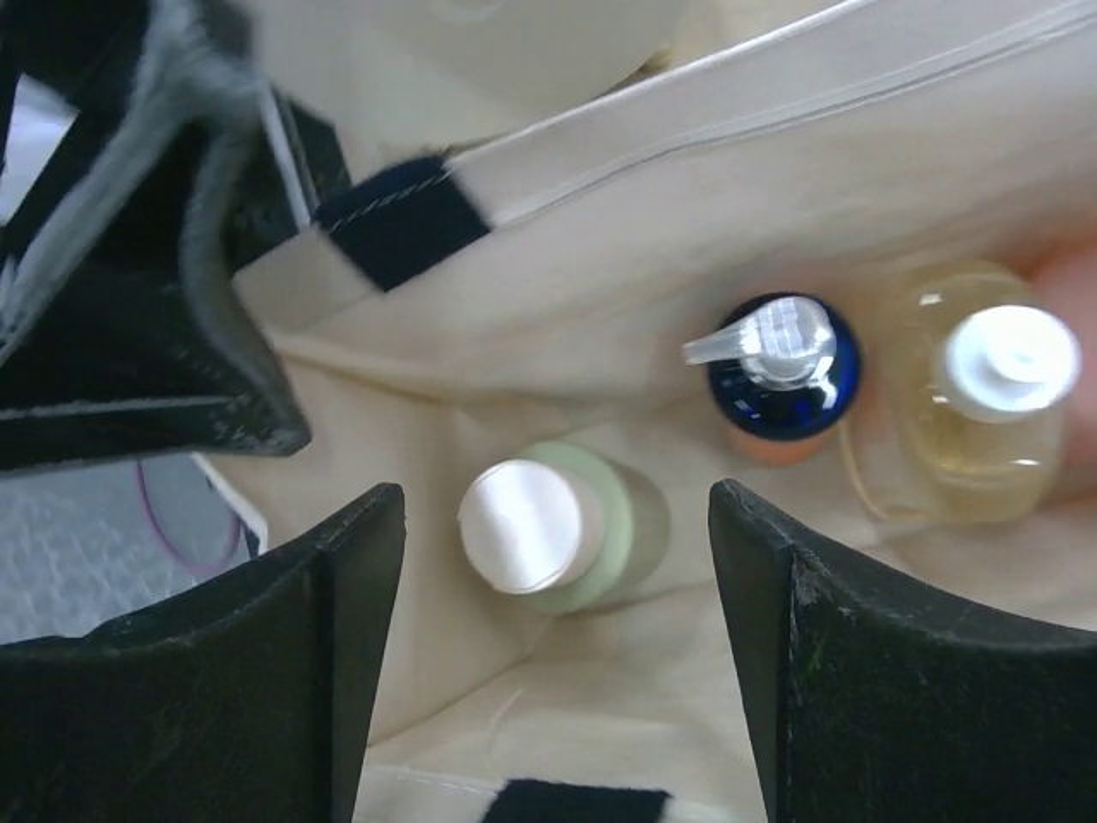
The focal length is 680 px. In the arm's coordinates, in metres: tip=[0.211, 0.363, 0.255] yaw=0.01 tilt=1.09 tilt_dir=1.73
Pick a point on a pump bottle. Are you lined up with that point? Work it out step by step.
Pump bottle: at (784, 364)
Where the gripper would land if lowered straight down: (677, 522)
Error right in the picture ~ 0.052 m
Error up in the picture ~ 0.041 m
Picture right, in the arm's axes = (cos(yaw), sin(yaw)) = (cos(0.01), sin(0.01)) = (1.000, 0.010)
Picture up, in the arm's axes = (-sin(yaw), cos(yaw)) = (-0.010, 1.000)
Move = error right * picture right + error up * picture up = 0.052 * (1.000, 0.010) + 0.041 * (-0.010, 1.000) = (0.052, 0.042) m
Target = tip + move = (0.211, 0.363) + (0.052, 0.042) = (0.263, 0.405) m
Length of the move = sqrt(0.052**2 + 0.042**2) = 0.067 m
Lined up (within 0.02 m)? 0.067 >= 0.02, so no
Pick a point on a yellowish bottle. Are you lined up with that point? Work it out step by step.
Yellowish bottle: at (991, 412)
Where the gripper would land if lowered straight down: (677, 522)
Error right in the picture ~ 0.106 m
Error up in the picture ~ 0.024 m
Picture right, in the arm's axes = (cos(yaw), sin(yaw)) = (cos(0.01), sin(0.01)) = (1.000, 0.010)
Picture up, in the arm's axes = (-sin(yaw), cos(yaw)) = (-0.010, 1.000)
Move = error right * picture right + error up * picture up = 0.106 * (1.000, 0.010) + 0.024 * (-0.010, 1.000) = (0.106, 0.025) m
Target = tip + move = (0.211, 0.363) + (0.106, 0.025) = (0.317, 0.388) m
Length of the move = sqrt(0.106**2 + 0.025**2) = 0.109 m
Lined up (within 0.02 m)? 0.109 >= 0.02, so no
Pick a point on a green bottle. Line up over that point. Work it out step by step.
Green bottle: at (549, 528)
Where the gripper would land if lowered straight down: (677, 522)
Error right in the picture ~ -0.027 m
Error up in the picture ~ -0.007 m
Picture right, in the arm's axes = (cos(yaw), sin(yaw)) = (cos(0.01), sin(0.01)) = (1.000, 0.010)
Picture up, in the arm's axes = (-sin(yaw), cos(yaw)) = (-0.010, 1.000)
Move = error right * picture right + error up * picture up = -0.027 * (1.000, 0.010) + (-0.007) * (-0.010, 1.000) = (-0.027, -0.007) m
Target = tip + move = (0.211, 0.363) + (-0.027, -0.007) = (0.184, 0.356) m
Length of the move = sqrt((-0.027)**2 + (-0.007)**2) = 0.028 m
Lined up before the move (within 0.02 m)? 0.028 >= 0.02, so no
